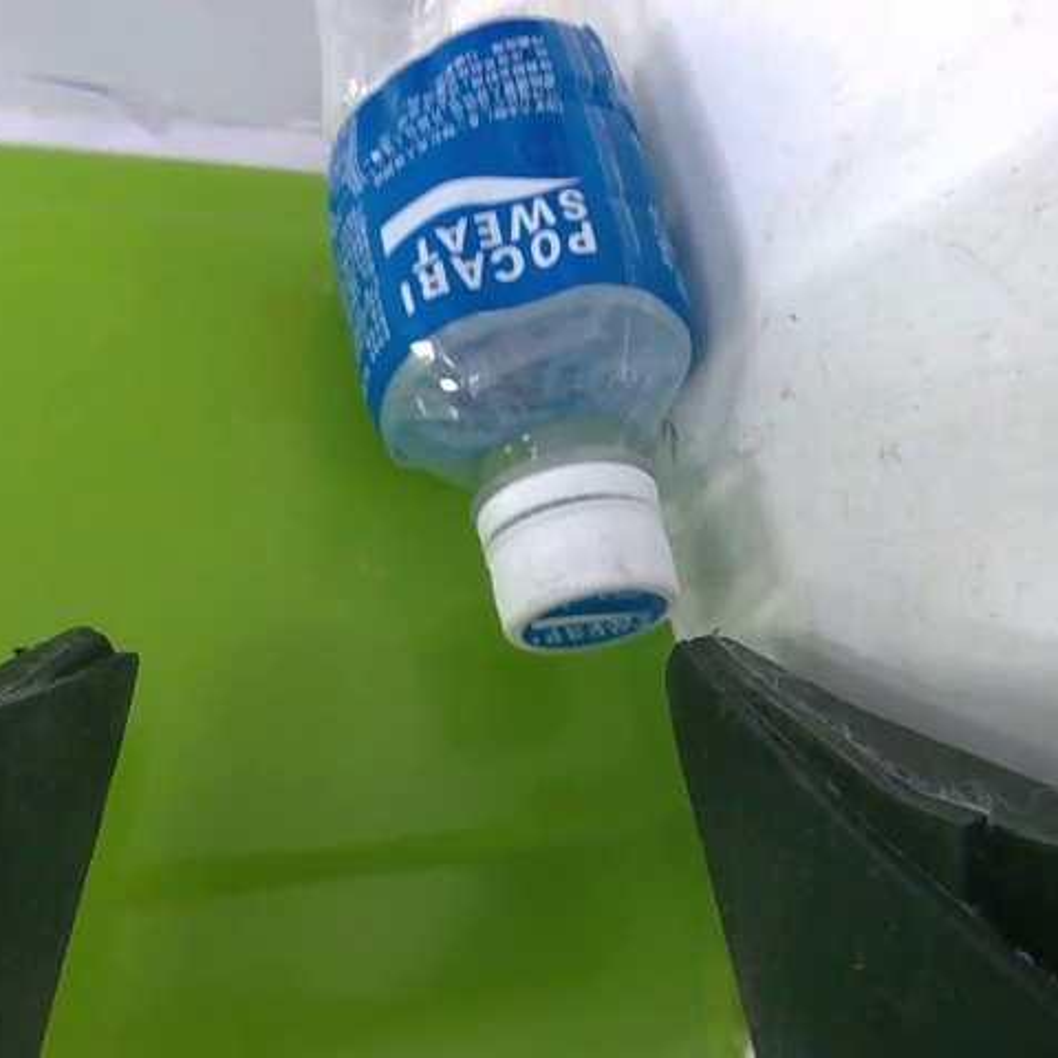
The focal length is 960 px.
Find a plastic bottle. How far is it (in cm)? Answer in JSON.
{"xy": [512, 292], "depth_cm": 16.3}
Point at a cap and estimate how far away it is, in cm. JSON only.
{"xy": [571, 530], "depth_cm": 15.6}
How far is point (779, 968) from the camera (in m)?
0.108
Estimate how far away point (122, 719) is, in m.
0.146
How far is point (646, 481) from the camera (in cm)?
16.3
